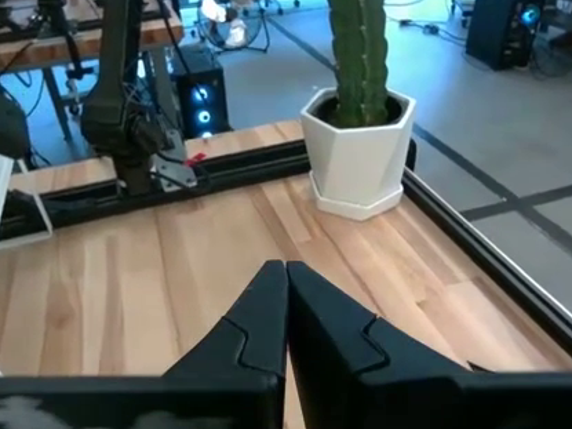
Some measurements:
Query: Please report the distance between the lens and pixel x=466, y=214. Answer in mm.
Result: Roughly 1969 mm.
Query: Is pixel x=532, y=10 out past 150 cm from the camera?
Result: Yes
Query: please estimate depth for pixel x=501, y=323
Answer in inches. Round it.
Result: It's about 19 in away.
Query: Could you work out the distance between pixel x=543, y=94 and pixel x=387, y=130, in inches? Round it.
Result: Close to 114 in.
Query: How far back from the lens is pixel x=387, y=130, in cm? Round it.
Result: 53 cm.
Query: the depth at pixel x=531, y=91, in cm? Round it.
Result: Its depth is about 297 cm.
